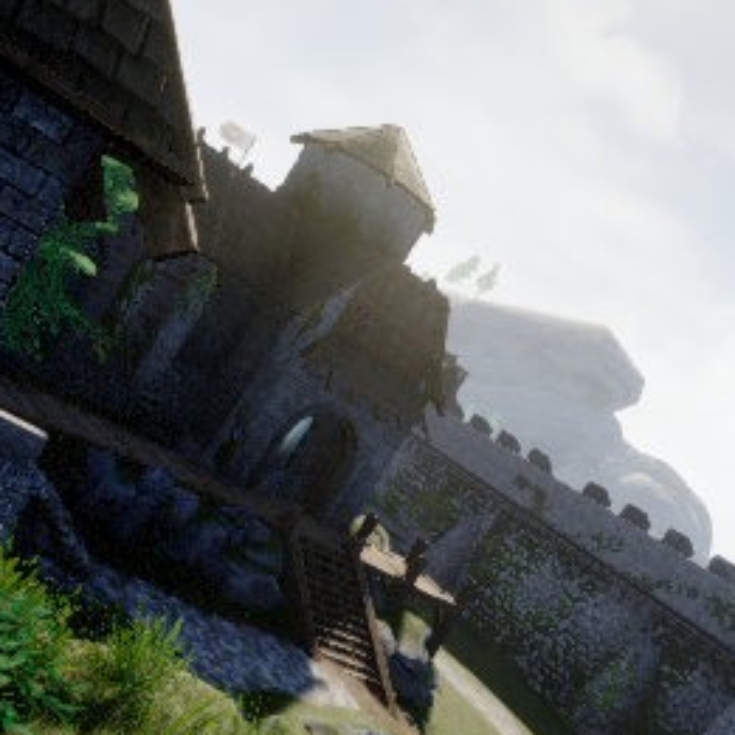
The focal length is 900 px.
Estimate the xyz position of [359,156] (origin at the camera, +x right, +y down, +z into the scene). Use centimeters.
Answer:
(-52, -764, 3254)

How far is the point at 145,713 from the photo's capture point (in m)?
7.40

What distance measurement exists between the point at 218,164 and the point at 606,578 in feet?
107

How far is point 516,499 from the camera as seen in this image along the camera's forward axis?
2215 inches

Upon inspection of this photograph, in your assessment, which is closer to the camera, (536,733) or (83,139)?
(83,139)

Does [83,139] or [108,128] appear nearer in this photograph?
[108,128]

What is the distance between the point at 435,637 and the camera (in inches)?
1327

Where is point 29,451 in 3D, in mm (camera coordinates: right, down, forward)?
(-7319, 1799, 18537)

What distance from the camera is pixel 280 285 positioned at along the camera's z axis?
101ft

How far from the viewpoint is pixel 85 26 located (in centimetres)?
507

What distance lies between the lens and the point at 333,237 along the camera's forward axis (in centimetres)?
3234

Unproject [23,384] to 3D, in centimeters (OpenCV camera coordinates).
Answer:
(-973, 46, 2418)

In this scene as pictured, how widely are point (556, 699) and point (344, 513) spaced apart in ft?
78.0

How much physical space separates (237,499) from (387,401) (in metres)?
6.52

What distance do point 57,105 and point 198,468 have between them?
23.9 meters

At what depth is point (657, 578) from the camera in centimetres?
4876

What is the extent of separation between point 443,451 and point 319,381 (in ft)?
107

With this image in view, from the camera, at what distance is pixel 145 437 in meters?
27.3

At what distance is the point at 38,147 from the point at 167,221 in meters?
0.95

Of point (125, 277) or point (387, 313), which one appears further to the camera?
point (387, 313)

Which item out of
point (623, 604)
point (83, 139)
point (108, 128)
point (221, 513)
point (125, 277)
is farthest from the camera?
point (623, 604)

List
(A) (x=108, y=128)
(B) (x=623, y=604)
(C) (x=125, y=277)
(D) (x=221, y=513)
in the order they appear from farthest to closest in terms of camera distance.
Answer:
(B) (x=623, y=604), (C) (x=125, y=277), (D) (x=221, y=513), (A) (x=108, y=128)

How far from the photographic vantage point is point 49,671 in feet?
15.5
